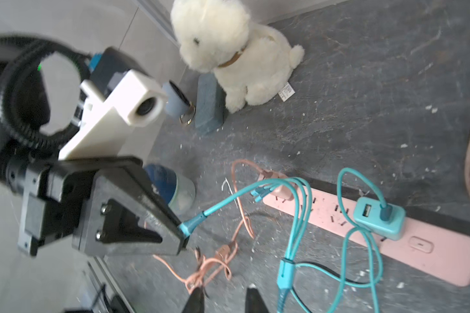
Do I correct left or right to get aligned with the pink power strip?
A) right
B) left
A) right
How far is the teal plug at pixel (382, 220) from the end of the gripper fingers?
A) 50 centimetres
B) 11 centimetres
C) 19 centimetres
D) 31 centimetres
C) 19 centimetres
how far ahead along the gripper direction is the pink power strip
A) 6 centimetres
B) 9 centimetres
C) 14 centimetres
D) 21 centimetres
B) 9 centimetres
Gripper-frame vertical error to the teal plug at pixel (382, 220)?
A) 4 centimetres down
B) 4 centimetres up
A) 4 centimetres down
